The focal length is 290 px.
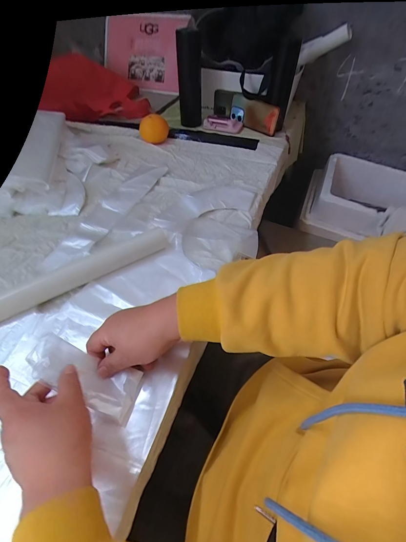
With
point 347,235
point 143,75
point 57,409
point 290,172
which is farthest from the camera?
point 290,172

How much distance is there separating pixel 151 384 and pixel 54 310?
0.19m

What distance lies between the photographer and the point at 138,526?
423 mm

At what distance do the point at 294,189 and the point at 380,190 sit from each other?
30.2 cm

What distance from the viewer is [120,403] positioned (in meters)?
0.33

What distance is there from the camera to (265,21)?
652 millimetres

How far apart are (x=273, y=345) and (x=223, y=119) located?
2.359 feet

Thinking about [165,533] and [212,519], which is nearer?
[212,519]

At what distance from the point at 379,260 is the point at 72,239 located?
1.557 feet

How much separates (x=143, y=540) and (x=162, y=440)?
19.1cm

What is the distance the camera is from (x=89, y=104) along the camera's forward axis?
91.1cm

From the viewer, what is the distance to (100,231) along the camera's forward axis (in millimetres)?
533

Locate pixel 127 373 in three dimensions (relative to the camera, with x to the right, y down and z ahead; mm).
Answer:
(-94, 127, 356)

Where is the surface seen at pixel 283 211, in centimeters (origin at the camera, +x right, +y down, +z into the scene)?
(35.1, -25.8, 124.9)

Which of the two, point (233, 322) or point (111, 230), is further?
point (111, 230)

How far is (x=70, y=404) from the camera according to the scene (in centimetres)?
27.9

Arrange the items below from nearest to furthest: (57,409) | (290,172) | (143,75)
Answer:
(57,409) → (143,75) → (290,172)

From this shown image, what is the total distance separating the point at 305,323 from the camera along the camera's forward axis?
10.89 inches

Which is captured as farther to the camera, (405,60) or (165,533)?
(405,60)

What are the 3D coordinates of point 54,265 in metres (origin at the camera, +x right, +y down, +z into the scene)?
(-0.249, -0.009, 0.482)

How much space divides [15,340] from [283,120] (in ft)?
2.62

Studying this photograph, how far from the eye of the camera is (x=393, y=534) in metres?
0.15

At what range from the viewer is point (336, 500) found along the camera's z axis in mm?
179
